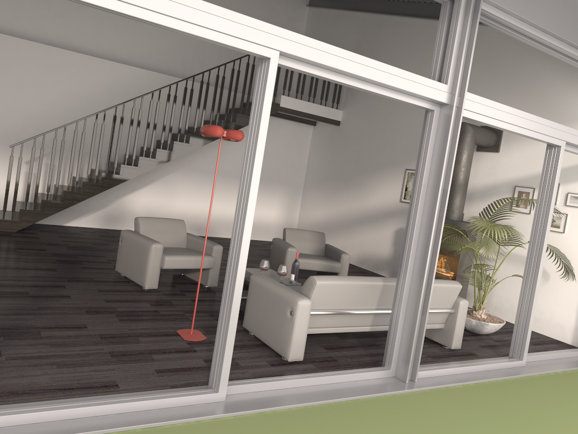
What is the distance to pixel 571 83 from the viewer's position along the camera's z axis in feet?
21.1

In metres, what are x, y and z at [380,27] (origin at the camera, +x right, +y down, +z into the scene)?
(1.78, -3.30, 9.71)

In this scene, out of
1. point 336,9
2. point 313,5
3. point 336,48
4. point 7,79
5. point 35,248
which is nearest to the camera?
point 336,48

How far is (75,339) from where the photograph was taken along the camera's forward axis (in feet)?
12.5

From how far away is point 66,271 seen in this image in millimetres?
5736

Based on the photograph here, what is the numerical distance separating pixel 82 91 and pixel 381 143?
5414 millimetres

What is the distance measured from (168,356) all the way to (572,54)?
446 centimetres

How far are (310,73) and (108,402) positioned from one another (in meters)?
2.32

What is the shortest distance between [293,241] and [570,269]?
142 inches

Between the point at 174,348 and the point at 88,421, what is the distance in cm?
129

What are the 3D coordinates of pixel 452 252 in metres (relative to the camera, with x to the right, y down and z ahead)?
(2.24, 0.75, 6.85)

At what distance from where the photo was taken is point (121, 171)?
824 cm

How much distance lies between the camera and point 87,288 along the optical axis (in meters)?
5.20

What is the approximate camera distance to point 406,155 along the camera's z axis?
28.7ft

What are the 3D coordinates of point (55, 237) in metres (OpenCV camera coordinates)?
(-3.58, 0.60, 7.65)

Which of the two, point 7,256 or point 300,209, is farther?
point 300,209

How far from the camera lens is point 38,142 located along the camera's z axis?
844 cm

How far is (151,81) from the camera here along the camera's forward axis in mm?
9308

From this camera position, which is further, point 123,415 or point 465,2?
point 465,2

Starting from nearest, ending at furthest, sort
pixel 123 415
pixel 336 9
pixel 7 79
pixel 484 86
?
pixel 123 415 < pixel 484 86 < pixel 7 79 < pixel 336 9

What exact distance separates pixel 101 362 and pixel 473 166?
19.6ft

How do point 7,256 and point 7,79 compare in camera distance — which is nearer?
point 7,256

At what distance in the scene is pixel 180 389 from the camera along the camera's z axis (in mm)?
3214
